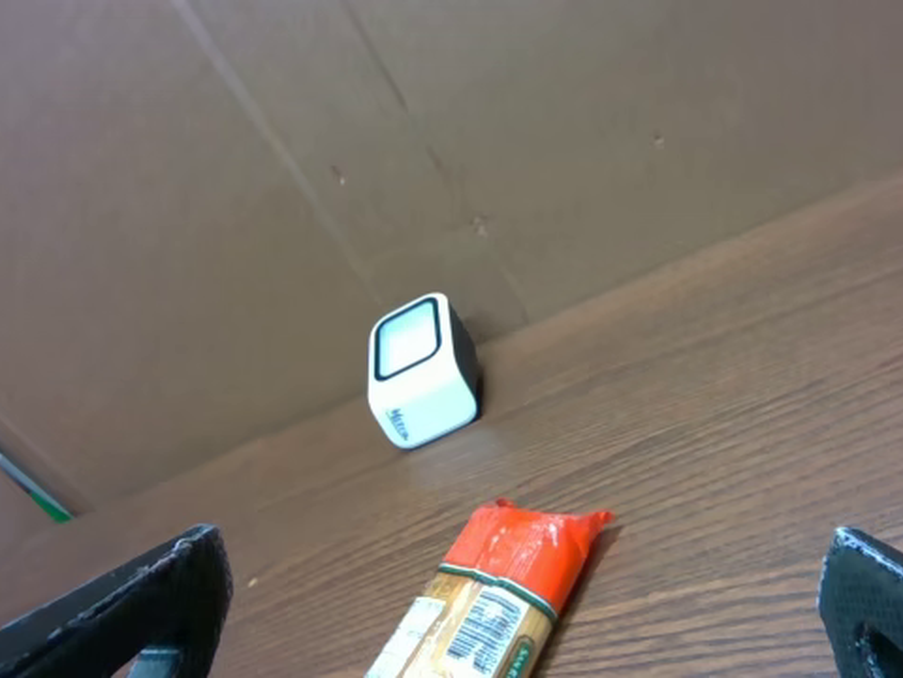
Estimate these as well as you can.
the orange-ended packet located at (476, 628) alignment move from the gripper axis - 0.023 metres to the left and 0.179 metres down
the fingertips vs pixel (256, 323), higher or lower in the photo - lower
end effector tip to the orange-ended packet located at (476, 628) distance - 0.226 metres
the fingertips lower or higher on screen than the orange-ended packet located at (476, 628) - higher
